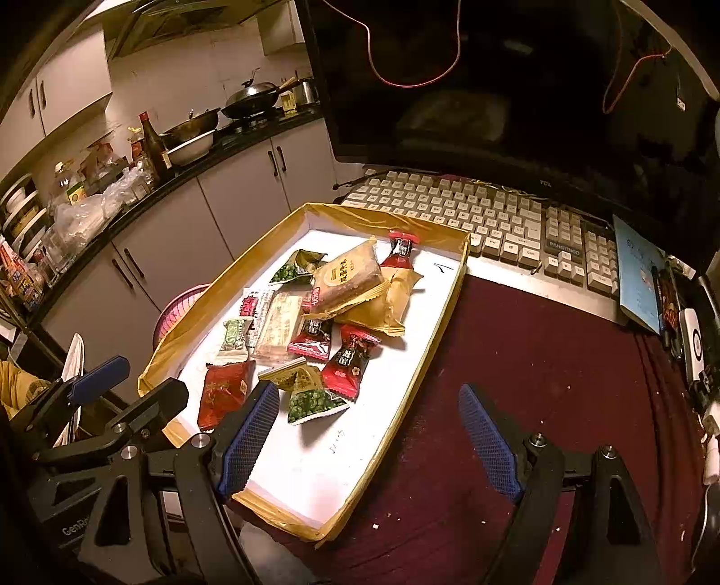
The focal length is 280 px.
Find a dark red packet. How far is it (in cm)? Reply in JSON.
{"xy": [343, 372], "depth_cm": 22.1}
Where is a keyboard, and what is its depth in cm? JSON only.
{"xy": [531, 244], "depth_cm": 28.8}
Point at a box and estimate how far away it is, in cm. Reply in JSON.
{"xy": [313, 470], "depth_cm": 17.7}
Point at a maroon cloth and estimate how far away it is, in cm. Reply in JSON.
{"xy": [581, 378], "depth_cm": 19.7}
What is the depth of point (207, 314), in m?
0.267
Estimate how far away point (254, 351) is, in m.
0.245
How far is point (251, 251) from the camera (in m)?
0.303
